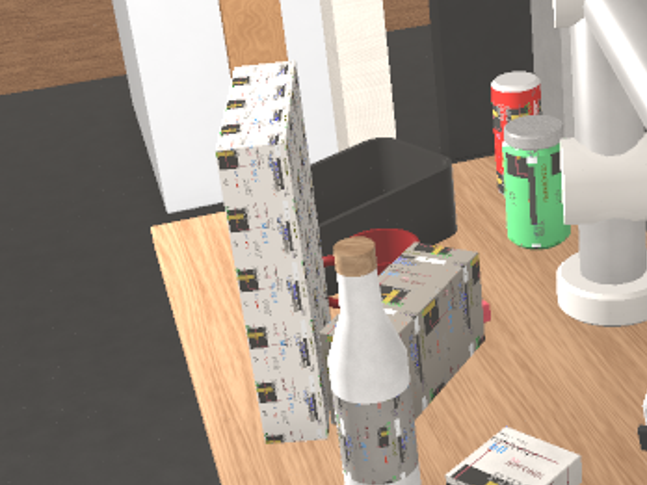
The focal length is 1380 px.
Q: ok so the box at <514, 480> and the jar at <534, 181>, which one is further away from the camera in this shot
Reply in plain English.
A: As for the box at <514, 480> and the jar at <534, 181>, the farther away is the jar.
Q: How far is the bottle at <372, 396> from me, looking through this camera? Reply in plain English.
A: The distance from the camera to the bottle at <372, 396> is 3.3 ft.
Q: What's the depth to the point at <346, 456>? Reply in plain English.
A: The z-distance from the camera to the point at <346, 456> is 3.4 ft.
